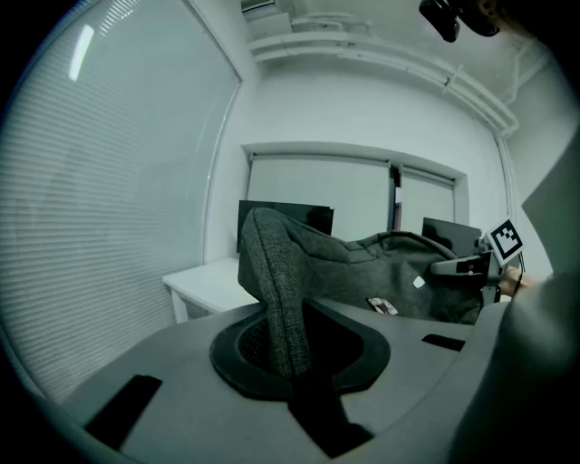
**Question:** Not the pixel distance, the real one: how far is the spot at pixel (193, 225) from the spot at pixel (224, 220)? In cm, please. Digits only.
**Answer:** 27.4

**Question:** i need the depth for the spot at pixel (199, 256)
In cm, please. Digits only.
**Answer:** 85.5

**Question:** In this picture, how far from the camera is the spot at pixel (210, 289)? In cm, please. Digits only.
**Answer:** 56.8

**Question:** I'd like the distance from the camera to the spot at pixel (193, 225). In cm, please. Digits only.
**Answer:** 79.1

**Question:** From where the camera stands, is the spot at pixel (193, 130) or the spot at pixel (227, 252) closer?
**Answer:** spot at pixel (193, 130)

